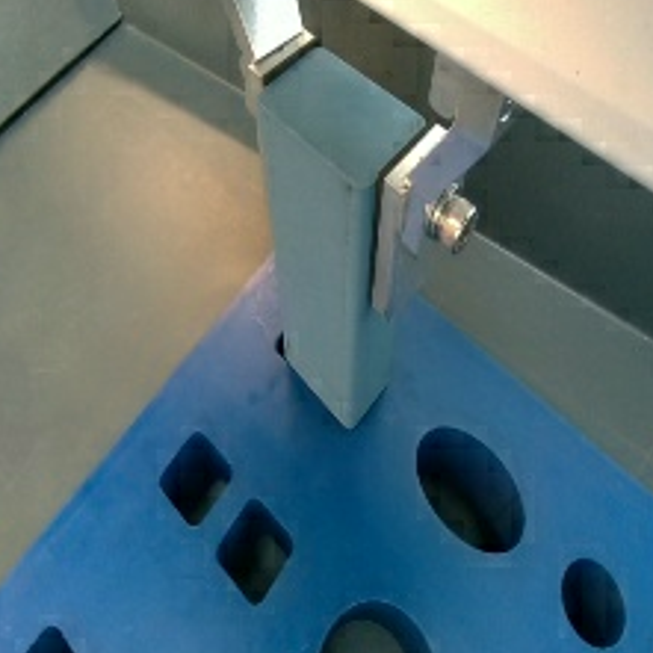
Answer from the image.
the point at (x=317, y=379) rearward offset from the point at (x=551, y=22) (centimetres) = 11.6
depth excess of the point at (x=84, y=205) over the point at (x=542, y=388) (centimetres) = 4.5
the point at (x=84, y=205) → the point at (x=317, y=379) length (centimetres) = 20.9
the point at (x=624, y=512) vs the point at (x=565, y=382) farther = point at (x=565, y=382)
range to the point at (x=107, y=556) (centimetres) = 16.9
